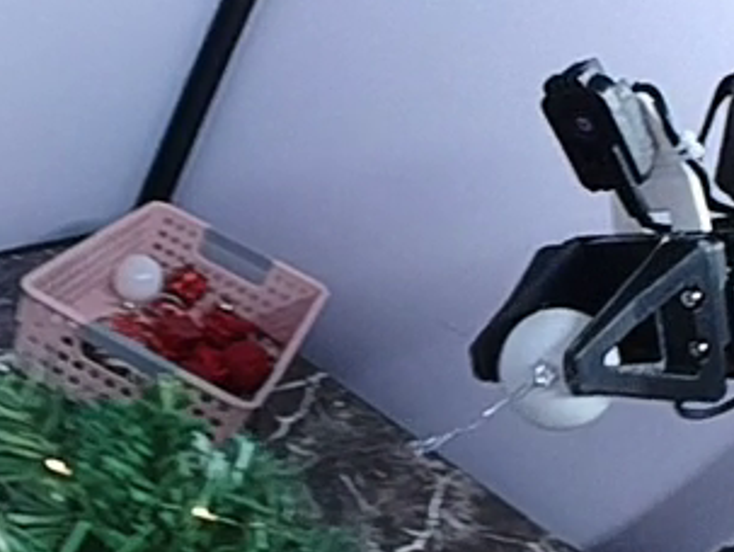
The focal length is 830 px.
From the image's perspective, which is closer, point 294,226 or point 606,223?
point 606,223

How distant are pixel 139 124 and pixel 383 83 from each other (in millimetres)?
286

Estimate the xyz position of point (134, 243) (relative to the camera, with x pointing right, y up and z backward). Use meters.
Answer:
(-0.234, 0.035, -0.818)

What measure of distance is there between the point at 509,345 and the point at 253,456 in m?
0.11

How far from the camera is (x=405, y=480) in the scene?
77.6 cm

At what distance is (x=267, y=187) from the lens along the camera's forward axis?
981 mm

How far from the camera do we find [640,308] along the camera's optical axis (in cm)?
30.1

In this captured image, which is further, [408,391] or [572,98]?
[408,391]

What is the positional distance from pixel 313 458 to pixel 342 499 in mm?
52

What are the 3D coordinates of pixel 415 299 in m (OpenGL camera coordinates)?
(0.054, -0.025, -0.923)

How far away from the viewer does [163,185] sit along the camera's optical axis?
1.01m

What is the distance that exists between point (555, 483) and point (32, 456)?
75.3 centimetres

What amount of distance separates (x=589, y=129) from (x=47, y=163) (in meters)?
0.65

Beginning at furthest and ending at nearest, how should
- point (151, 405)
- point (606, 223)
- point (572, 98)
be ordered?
point (606, 223) > point (572, 98) > point (151, 405)

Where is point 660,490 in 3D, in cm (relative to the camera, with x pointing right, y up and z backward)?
(31.9, -22.4, -83.8)

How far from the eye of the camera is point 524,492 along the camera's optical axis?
90.4cm

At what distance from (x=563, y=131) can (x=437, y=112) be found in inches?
21.29

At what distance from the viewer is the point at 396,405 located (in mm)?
949

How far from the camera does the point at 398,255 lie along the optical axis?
92.3 cm

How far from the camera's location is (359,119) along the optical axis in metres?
0.92

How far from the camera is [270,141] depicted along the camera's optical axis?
970 millimetres

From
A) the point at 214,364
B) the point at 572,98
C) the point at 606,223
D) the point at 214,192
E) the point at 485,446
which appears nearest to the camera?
the point at 572,98

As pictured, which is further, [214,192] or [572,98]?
[214,192]
